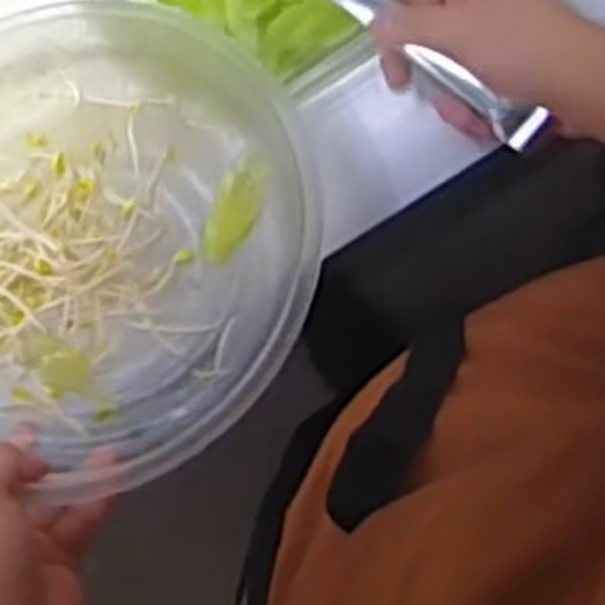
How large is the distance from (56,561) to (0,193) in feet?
0.763

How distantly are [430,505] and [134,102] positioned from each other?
378 mm

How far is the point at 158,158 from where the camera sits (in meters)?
0.721

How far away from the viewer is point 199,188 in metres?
0.718

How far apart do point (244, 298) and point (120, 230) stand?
0.288 feet

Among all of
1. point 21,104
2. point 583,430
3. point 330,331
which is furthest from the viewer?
point 330,331

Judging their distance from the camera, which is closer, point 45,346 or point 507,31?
point 507,31

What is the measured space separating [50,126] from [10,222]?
0.074 metres

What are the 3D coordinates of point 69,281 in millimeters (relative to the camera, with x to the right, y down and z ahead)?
(-138, -13, 682)

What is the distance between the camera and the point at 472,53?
596 millimetres

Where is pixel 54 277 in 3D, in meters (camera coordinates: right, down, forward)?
(-0.147, -0.015, 0.683)

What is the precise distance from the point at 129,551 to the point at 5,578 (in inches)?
42.47

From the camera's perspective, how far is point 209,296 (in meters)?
0.704

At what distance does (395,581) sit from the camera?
0.435 metres

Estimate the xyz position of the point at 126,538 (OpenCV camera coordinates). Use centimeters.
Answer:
(-24.1, 32.3, 160.4)

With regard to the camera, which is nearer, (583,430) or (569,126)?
(583,430)

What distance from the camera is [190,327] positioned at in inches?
27.10

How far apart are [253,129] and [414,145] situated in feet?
0.856

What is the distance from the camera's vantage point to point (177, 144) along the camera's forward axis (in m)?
0.722

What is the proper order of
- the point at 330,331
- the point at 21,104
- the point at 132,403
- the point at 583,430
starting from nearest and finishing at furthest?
the point at 583,430 → the point at 132,403 → the point at 21,104 → the point at 330,331

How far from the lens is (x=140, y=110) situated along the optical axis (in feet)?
2.365

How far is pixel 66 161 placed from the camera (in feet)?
2.343

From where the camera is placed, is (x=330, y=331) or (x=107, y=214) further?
(x=330, y=331)
